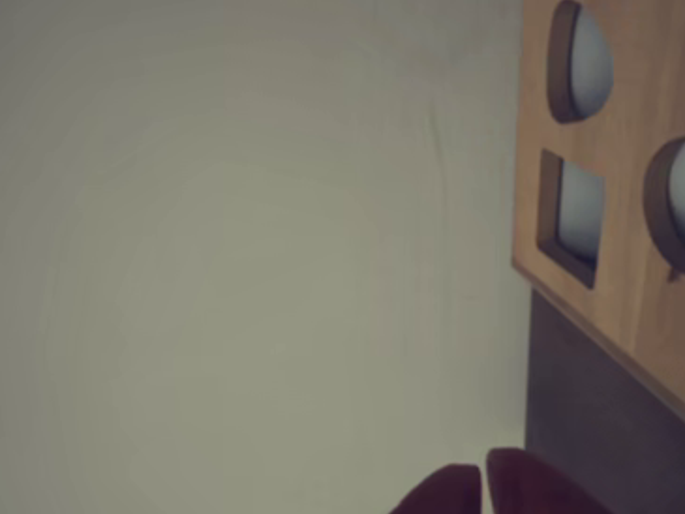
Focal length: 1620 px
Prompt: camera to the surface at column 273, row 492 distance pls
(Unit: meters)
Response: 0.702

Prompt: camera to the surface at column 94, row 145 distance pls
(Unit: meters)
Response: 0.603

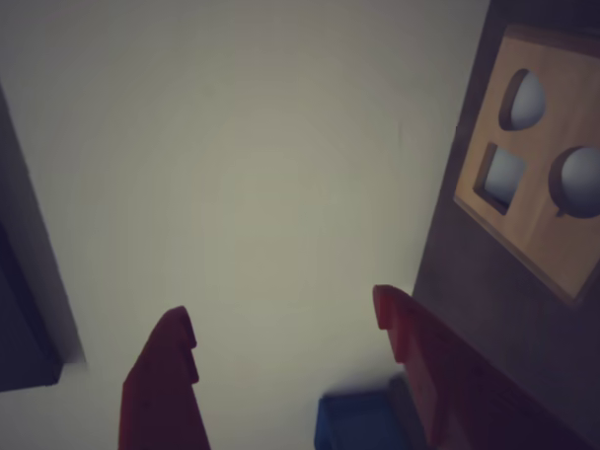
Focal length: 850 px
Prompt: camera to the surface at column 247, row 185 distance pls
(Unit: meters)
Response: 0.647

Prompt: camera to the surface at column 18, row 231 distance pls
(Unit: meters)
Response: 0.635

